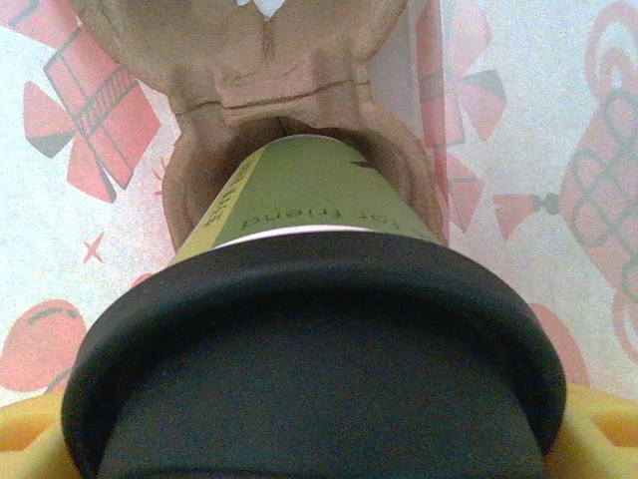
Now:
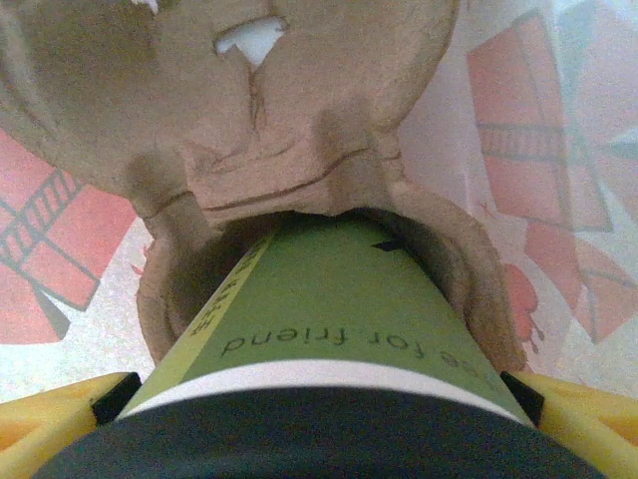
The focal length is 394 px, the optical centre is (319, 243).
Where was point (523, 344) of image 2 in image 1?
hidden
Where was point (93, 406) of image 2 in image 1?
on the gripper
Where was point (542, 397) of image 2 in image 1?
on the gripper
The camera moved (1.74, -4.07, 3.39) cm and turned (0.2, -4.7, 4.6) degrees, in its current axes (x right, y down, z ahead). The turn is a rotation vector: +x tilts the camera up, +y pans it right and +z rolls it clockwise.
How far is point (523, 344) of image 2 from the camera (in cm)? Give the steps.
In image 1: hidden, so can't triangulate
Depth ~ 17.8 cm
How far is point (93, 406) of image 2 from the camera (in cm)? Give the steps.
In image 1: it moves with the camera, so can't triangulate
Depth ~ 7.6 cm
